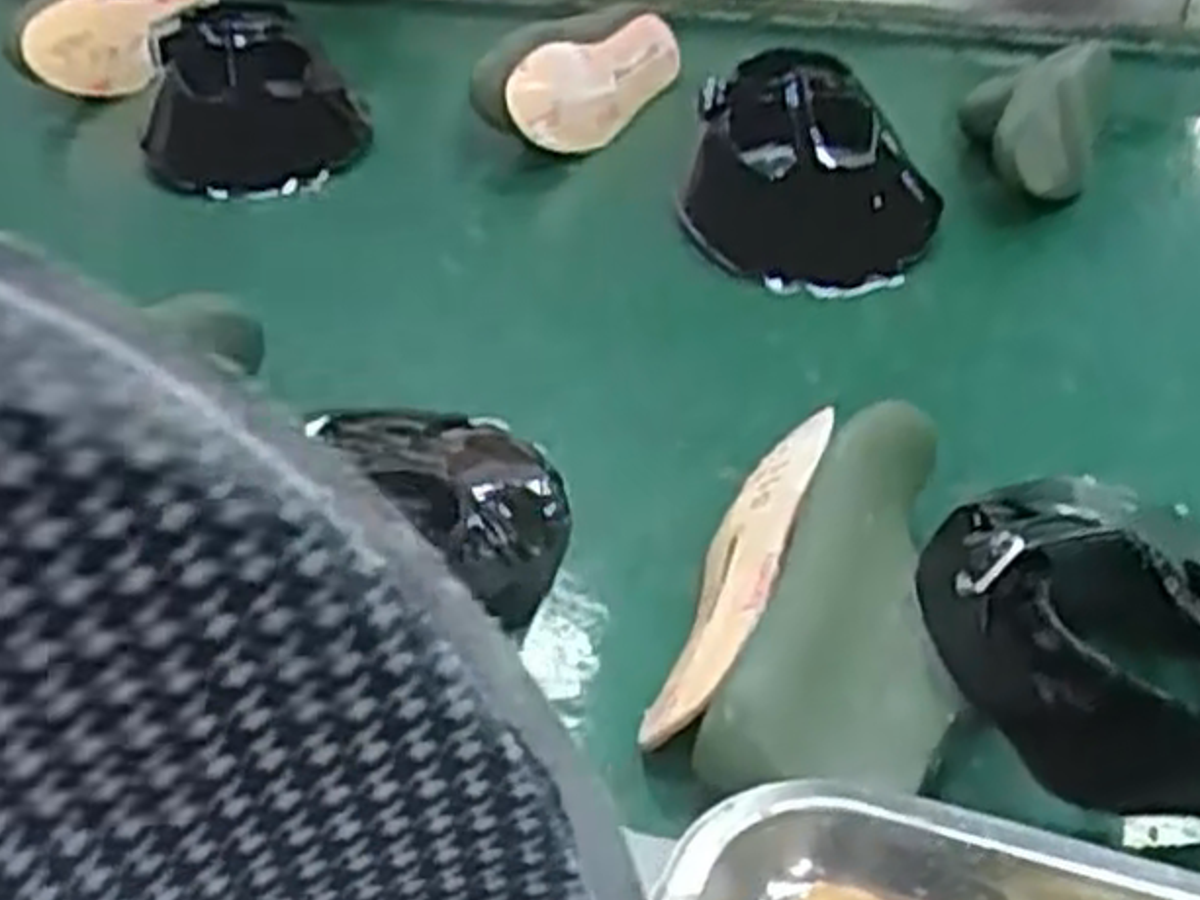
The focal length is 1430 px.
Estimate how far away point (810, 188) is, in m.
0.742
